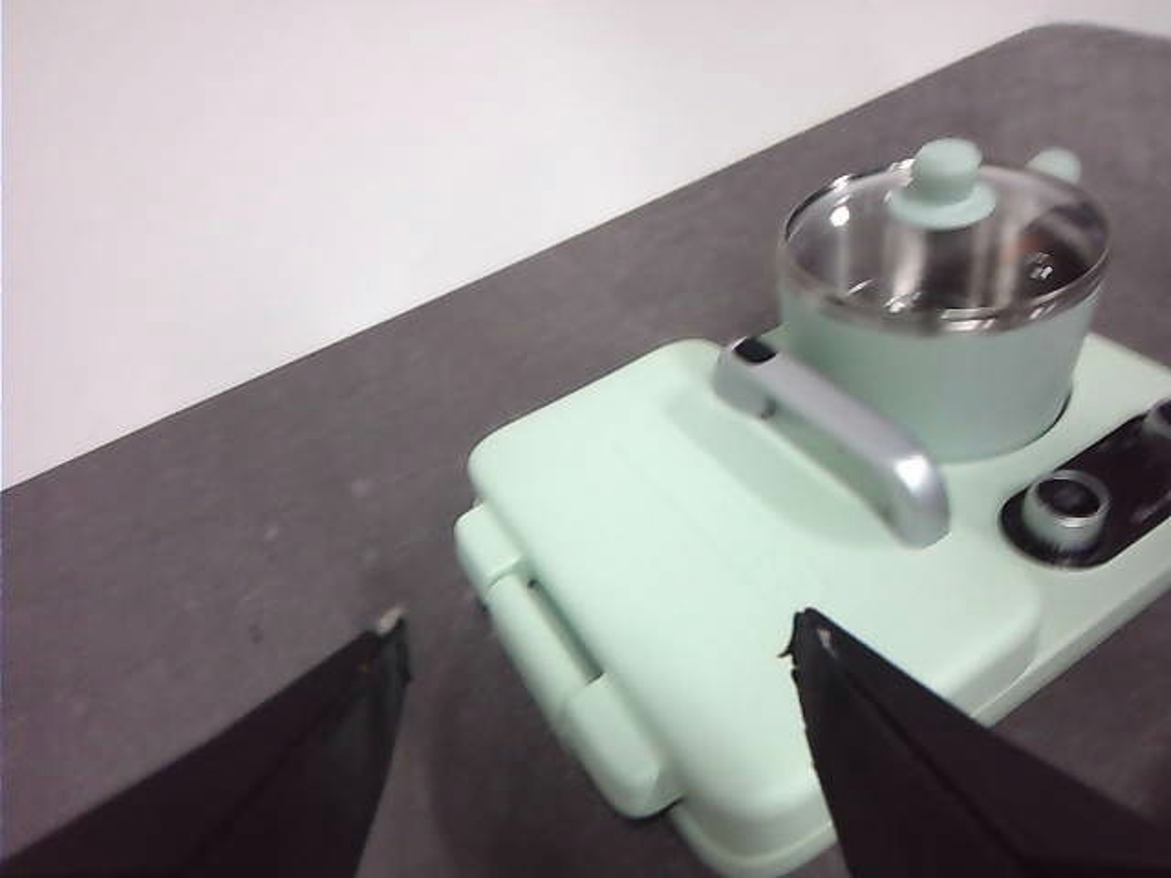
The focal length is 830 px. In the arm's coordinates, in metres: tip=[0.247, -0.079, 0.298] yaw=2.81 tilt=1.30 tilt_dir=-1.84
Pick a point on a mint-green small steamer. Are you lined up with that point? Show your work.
Mint-green small steamer: at (961, 357)
Spot straight below the gripper: below the image
Gap right in the image ~ 0.139 m
Gap up in the image ~ 0.248 m
Image right, in the arm's axes = (cos(yaw), sin(yaw)) = (cos(2.81), sin(2.81)) = (-0.946, 0.326)
Image up, in the arm's axes = (-sin(yaw), cos(yaw)) = (-0.326, -0.946)
Move = gap right * image right + gap up * image up = 0.139 * (-0.946, 0.326) + 0.248 * (-0.326, -0.946) = (-0.212, -0.189) m
Goal = tip + move = (0.247, -0.079) + (-0.212, -0.189) = (0.035, -0.268) m
Distance to move = sqrt((-0.212)**2 + (-0.189)**2) = 0.284 m
Lined up (within 0.02 m)? 0.284 >= 0.02, so no
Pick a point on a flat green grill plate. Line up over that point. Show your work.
Flat green grill plate: at (696, 551)
Spot straight below the gripper: below the image
Gap right in the image ~ 0.006 m
Gap up in the image ~ 0.191 m
Image right, in the arm's axes = (cos(yaw), sin(yaw)) = (cos(2.81), sin(2.81)) = (-0.946, 0.326)
Image up, in the arm's axes = (-sin(yaw), cos(yaw)) = (-0.326, -0.946)
Move = gap right * image right + gap up * image up = 0.006 * (-0.946, 0.326) + 0.191 * (-0.326, -0.946) = (-0.068, -0.179) m
Goal = tip + move = (0.247, -0.079) + (-0.068, -0.179) = (0.179, -0.258) m
Distance to move = sqrt((-0.068)**2 + (-0.179)**2) = 0.191 m
Lined up before moving (within 0.02 m)? 0.191 >= 0.02, so no
